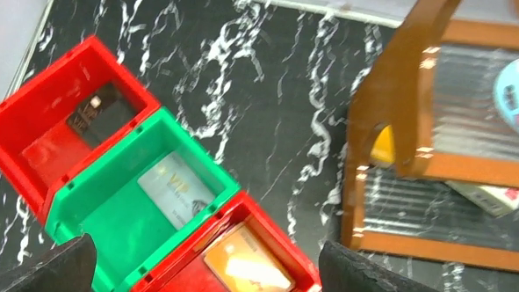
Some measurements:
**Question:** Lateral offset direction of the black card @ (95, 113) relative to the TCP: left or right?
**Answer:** Left.

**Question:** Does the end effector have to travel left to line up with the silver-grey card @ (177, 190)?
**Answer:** yes

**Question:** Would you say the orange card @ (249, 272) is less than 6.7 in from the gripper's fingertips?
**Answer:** no

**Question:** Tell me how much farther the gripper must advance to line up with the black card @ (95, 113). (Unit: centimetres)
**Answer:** Approx. 30.5 cm.

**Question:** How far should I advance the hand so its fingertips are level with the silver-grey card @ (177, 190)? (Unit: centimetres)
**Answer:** I'd say 21.4 cm.

